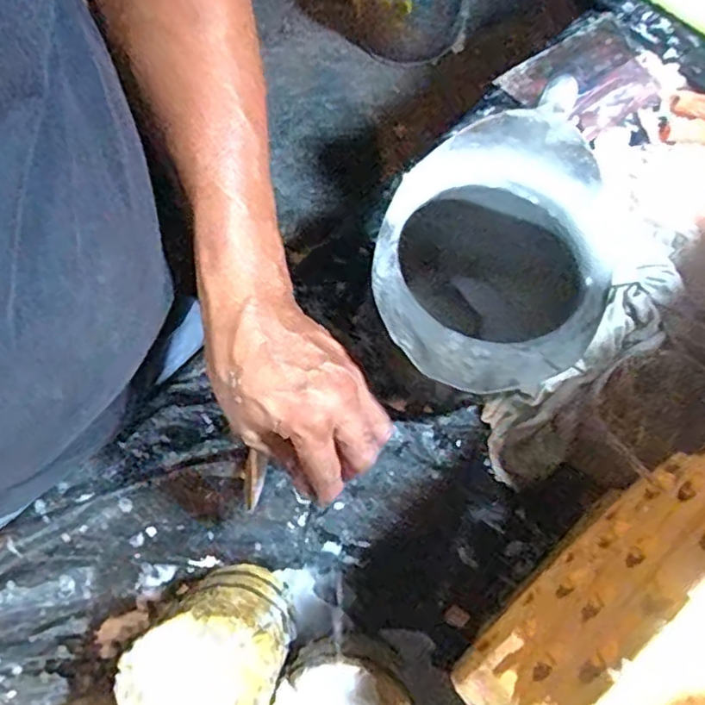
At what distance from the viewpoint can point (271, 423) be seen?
0.37 m

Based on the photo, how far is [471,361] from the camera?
14.90 inches

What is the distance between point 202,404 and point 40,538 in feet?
0.56

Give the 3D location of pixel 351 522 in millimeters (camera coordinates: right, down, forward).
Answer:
(-1, 145, 550)

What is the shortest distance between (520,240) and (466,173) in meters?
0.09

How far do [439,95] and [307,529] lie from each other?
3.844 feet

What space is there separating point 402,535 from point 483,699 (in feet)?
0.64

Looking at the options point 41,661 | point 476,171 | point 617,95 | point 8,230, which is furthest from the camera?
point 617,95

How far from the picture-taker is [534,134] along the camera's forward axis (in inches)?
16.47

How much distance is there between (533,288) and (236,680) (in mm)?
362

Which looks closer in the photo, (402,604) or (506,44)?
(402,604)

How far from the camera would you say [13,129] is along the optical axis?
0.746 feet

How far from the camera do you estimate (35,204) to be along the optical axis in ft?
0.81

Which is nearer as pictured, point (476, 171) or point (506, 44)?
point (476, 171)

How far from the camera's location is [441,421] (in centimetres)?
57.4

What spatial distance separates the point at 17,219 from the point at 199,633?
0.853 ft

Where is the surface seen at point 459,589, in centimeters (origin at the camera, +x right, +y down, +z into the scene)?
(8.9, 19.7, 53.6)

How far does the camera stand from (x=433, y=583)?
1.765 ft

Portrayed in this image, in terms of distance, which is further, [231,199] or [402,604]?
[402,604]

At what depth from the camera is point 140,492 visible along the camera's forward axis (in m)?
0.55

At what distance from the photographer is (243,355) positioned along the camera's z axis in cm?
37.1

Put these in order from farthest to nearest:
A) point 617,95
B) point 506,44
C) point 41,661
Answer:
point 506,44 > point 617,95 > point 41,661

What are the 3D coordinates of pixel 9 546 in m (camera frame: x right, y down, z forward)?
(-0.283, 0.160, 0.533)
